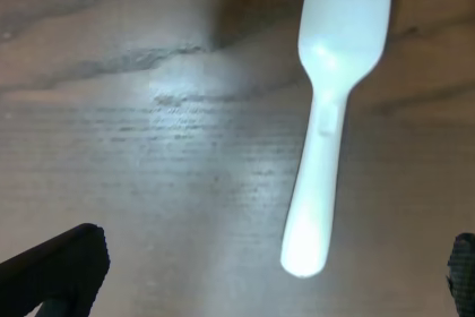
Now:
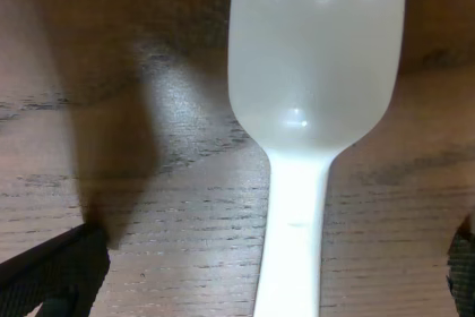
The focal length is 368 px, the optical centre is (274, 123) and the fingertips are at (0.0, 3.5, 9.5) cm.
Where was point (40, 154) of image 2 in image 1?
[173, 82]
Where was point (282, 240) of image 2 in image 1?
[315, 145]
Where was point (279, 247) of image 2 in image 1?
[313, 151]
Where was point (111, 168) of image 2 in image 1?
[213, 95]
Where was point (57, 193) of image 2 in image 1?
[175, 110]
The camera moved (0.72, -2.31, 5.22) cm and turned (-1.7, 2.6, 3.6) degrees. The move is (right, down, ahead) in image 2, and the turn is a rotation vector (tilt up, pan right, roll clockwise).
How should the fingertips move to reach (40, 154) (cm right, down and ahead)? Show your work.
Match in image 1: (173, 82)
Lens distortion: small
Corrected for the turn = (173, 82) rotated by (1.7, -2.6, -3.6) degrees = (152, 77)
Parallax in x = 152 - 40 = 112 px
Pixels from centre = 152 - 274 = -122 px
Depth = (focal length * move right - pixels from centre * move ahead) / parallax = (368 * 0.72 - (-122) * 5.22) / 112 = (264.96 - (-636.84)) / 112 = 901.8 / 112 = 8.1 cm
Right of the camera = (x - centre x) * depth / focal length = (40 - 274) * 8.1 / 368 = -5.2 cm
Down from the camera = (y - centre y) * depth / focal length = (154 - 123) * 8.1 / 368 = 0.7 cm
Offset = (right, down, depth) - fingertips = (-5.2, 0.7, 8.1) - (0.0, 3.5, 9.5) = (-5.2, -2.8, -1.4) cm
Would the fingertips close on that exact spot? no
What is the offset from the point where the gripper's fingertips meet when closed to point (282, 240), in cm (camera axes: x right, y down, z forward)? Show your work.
Match in image 1: (315, 145)
Lens distortion: small
Corrected for the turn = (315, 145) rotated by (1.7, -2.6, -3.6) degrees = (299, 132)
Parallax in y = 132 - 240 = -108 px
Pixels from centre = 132 - 123 = 9 px
Depth = (focal length * move down - pixels from centre * move ahead) / parallax = (368 * (-2.31) - 9 * 5.22) / (-108) = (-850.08 - 46.98) / (-108) = -897.06 / (-108) = 8.3 cm
Right of the camera = (x - centre x) * depth / focal length = (282 - 274) * 8.3 / 368 = 0.2 cm
Down from the camera = (y - centre y) * depth / focal length = (240 - 123) * 8.3 / 368 = 2.6 cm
Offset = (right, down, depth) - fingertips = (0.2, 2.6, 8.3) - (0.0, 3.5, 9.5) = (0.2, -0.9, -1.2) cm
Would the fingertips close on that exact spot? maybe
